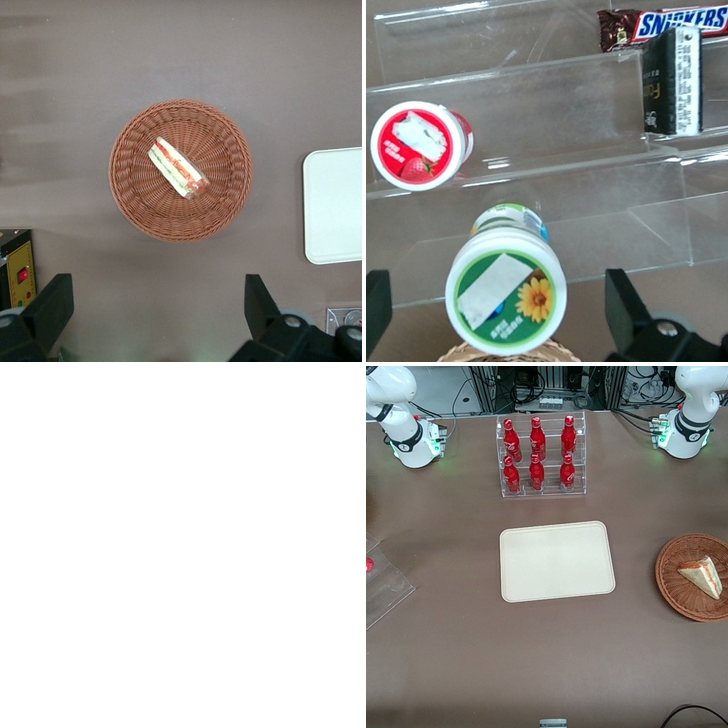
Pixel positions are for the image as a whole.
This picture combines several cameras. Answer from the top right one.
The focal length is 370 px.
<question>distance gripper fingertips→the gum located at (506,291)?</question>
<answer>0.011 metres</answer>
